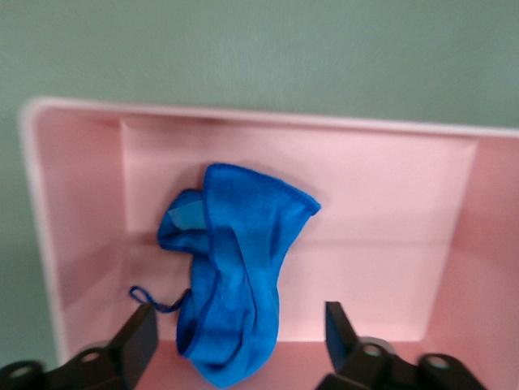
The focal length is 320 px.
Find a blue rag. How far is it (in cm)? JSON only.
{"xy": [238, 227], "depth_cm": 24.6}
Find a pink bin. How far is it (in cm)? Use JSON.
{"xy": [411, 241], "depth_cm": 29.3}
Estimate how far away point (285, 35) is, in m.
0.233
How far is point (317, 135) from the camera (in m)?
0.258
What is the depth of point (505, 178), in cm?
23.8
